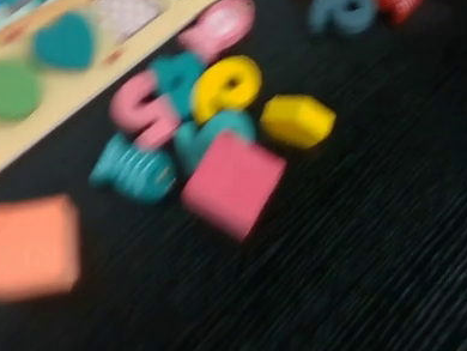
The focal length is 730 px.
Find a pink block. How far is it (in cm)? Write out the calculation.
Location: (230, 187)
Opposite edges: (199, 163), (265, 201)
Size in pixels = √((265 − 199)² + (201 − 163)²) = 76 px
Physical size ≈ 3.8 cm
Distance from the camera = focal length × physical size / size in pixels = 730 × 3.8 / 76 = 36.5 cm
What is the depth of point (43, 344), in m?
0.366
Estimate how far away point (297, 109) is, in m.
0.384
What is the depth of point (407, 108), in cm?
41.6
